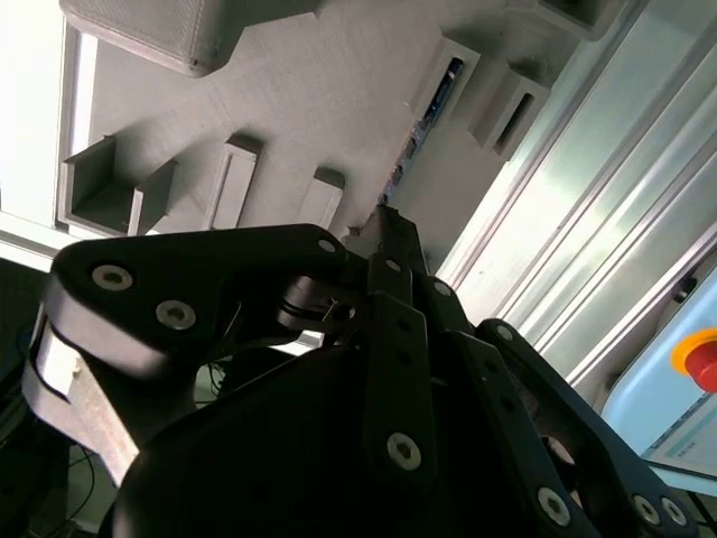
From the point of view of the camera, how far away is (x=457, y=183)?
23.8 cm

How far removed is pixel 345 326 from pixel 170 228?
0.192m

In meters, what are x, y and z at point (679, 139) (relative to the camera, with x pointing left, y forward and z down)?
(-0.168, 0.229, -0.066)

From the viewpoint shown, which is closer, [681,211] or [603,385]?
[681,211]

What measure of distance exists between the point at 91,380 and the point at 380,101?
0.607 ft

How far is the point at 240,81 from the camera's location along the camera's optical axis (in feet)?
0.700

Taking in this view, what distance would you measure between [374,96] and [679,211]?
18.5 cm

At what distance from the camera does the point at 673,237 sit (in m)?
0.257

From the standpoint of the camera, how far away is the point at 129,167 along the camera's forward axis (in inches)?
9.51

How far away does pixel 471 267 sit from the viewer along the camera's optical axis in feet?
0.893

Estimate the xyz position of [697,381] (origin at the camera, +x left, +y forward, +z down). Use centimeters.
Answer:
(-19.3, 24.9, 6.5)

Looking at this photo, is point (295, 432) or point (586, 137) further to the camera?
point (586, 137)

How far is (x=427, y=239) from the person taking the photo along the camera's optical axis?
0.844ft

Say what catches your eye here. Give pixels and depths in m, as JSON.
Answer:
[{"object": "ram", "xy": [420, 129], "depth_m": 0.207}, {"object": "red button", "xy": [701, 362], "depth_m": 0.245}]

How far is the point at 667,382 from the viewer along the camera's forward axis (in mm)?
272

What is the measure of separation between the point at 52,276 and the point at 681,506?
0.119 metres

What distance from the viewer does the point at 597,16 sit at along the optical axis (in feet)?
0.533
